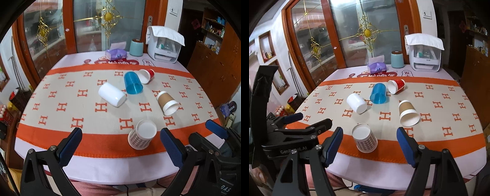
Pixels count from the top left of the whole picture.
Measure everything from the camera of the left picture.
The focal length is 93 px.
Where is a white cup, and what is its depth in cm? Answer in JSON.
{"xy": [112, 95], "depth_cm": 32.6}
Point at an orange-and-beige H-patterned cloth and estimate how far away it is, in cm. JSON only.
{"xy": [63, 96], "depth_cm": 37.3}
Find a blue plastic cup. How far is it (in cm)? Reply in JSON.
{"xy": [133, 83], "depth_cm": 36.4}
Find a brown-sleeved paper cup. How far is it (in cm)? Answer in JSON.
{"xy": [167, 102], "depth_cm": 30.9}
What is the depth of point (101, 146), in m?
0.256
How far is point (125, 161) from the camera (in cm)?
23.2
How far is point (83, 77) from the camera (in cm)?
46.4
